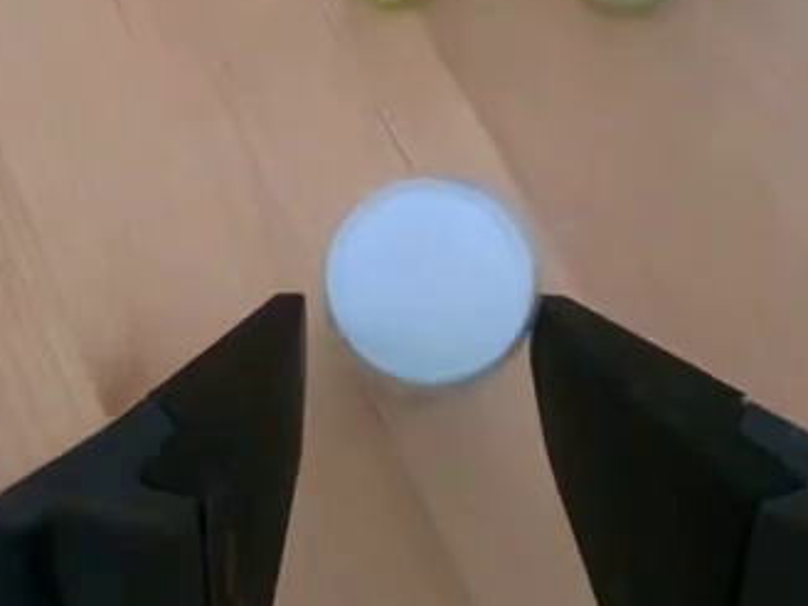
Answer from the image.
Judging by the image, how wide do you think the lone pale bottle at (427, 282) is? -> Probably around 2.7 centimeters.
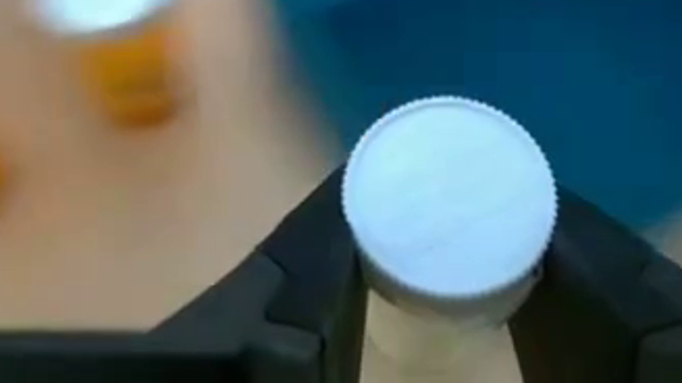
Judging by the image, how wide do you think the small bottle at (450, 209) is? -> Probably around 2.4 centimeters.
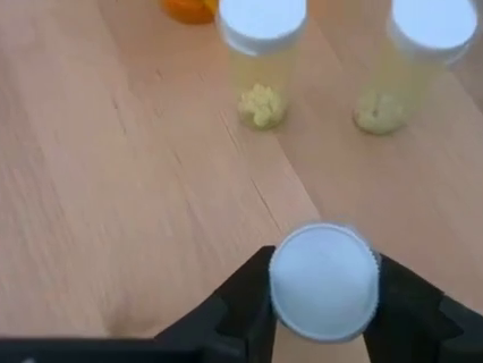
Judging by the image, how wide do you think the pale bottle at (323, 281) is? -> Probably around 2.5 centimeters.
